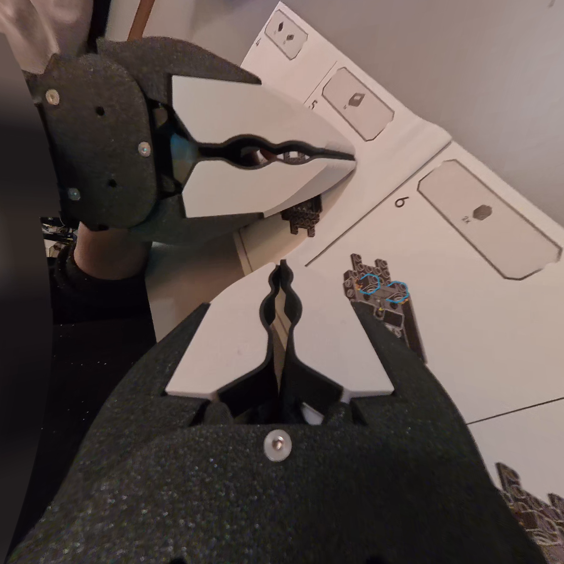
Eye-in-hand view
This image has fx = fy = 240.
In this image, the depth of the surface at <394, 245> is roughly 11cm.
In this image, the depth of the surface at <270, 71> is roughly 18cm.
In this image, the depth of the surface at <275, 381> is roughly 15cm.
In this image, the depth of the surface at <147, 525> is roughly 4cm.
In this image, the depth of the surface at <314, 414> is roughly 13cm.
In this image, the depth of the surface at <517, 33> is roughly 9cm.
Along the camera's viewing axis, the surface at <396, 111> is 12cm out.
